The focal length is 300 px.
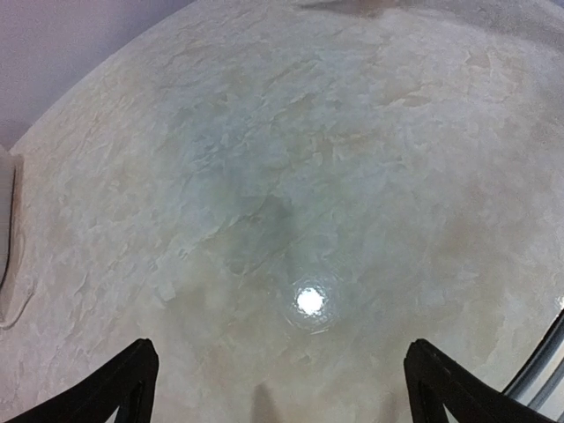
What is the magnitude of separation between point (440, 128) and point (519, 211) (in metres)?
0.094

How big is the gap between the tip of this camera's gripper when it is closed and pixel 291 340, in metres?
0.087

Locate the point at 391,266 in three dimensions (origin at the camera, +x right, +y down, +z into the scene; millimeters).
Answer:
(72, 38, 181)

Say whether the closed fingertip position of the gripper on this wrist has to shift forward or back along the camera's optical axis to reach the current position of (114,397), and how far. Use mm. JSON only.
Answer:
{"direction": "back", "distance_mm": 29}

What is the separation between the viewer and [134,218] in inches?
9.92

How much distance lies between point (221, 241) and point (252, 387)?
4.17 inches

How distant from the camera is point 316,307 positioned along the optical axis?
18.0cm

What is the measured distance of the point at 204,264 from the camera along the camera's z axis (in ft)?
0.701

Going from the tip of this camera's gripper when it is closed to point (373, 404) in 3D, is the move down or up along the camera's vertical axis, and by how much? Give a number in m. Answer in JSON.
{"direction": "down", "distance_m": 0.062}

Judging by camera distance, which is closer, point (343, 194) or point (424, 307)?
point (424, 307)

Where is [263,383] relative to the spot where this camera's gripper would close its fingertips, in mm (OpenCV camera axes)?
(-10, 57, 72)

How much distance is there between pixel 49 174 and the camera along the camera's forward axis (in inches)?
13.16

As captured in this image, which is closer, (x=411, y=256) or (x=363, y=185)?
(x=411, y=256)

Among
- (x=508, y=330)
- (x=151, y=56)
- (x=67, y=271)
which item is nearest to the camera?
(x=508, y=330)

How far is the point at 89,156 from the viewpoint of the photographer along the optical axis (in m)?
0.321

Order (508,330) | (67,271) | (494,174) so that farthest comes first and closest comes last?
1. (67,271)
2. (494,174)
3. (508,330)

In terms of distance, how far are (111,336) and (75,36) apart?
0.544 m

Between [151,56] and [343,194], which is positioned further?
[151,56]

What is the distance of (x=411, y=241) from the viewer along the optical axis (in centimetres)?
18.5

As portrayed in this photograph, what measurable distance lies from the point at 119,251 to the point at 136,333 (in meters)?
0.077

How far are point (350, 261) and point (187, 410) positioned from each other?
0.494 ft

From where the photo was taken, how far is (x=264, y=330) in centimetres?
18.1

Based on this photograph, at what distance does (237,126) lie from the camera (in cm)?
27.2

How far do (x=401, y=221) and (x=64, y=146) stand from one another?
1.440 feet

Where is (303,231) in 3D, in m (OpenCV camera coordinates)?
(0.016, 0.017, 0.207)

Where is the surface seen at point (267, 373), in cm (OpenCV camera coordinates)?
(-0.8, 10.3, 16.7)

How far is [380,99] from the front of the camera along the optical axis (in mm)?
249
